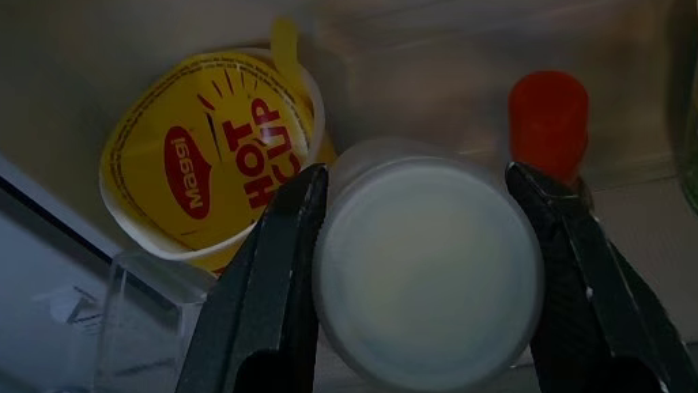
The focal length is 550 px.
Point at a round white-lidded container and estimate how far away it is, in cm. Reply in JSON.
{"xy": [429, 267], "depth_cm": 8.3}
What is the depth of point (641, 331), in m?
0.07
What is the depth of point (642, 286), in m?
0.07
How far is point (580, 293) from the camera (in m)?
0.07
